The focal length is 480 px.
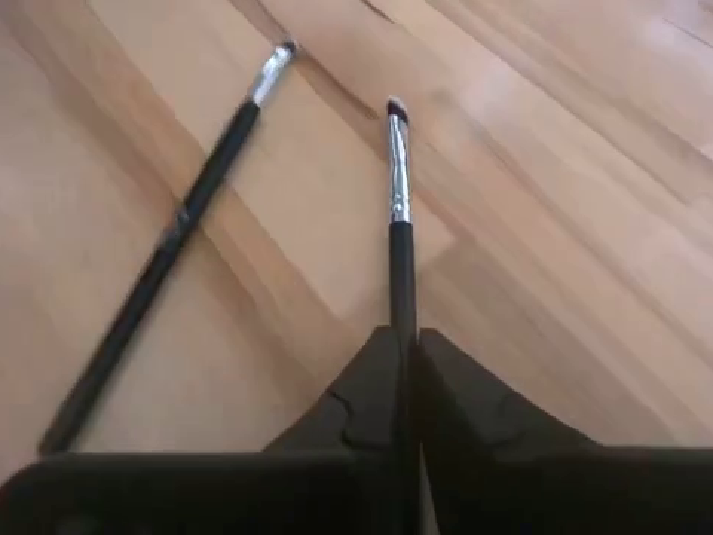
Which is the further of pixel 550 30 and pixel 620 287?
pixel 550 30

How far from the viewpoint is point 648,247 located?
0.339 ft

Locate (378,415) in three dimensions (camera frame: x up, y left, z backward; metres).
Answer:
(-0.020, -0.003, -0.067)

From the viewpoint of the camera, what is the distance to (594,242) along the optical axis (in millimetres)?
103

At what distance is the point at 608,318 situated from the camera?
9.5 cm

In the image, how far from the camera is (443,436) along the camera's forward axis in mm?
76

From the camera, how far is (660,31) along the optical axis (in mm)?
136

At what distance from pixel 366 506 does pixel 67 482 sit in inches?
0.85

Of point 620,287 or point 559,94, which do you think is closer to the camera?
point 620,287

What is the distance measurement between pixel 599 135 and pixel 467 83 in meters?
0.035

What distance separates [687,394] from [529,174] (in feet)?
0.178

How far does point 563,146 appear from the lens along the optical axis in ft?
0.375

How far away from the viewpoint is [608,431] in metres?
0.085

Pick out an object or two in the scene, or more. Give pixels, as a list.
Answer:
- silver ferrule (398,179)

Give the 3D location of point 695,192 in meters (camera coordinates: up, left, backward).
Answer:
(0.018, -0.080, -0.111)

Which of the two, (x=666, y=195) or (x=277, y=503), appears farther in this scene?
(x=666, y=195)

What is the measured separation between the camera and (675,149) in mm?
117

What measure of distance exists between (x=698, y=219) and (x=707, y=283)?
0.017 meters
